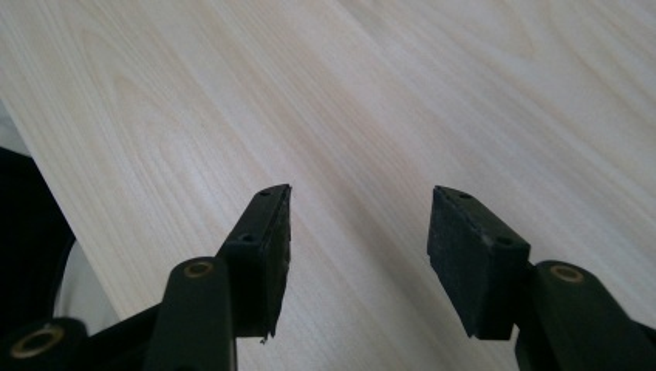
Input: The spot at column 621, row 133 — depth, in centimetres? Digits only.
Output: 14.2
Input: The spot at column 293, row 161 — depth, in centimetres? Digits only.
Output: 16.7
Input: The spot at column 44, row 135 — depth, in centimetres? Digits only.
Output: 19.7
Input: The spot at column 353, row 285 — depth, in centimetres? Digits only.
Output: 15.3
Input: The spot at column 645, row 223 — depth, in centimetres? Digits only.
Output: 13.6
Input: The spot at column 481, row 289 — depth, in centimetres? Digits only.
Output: 7.1
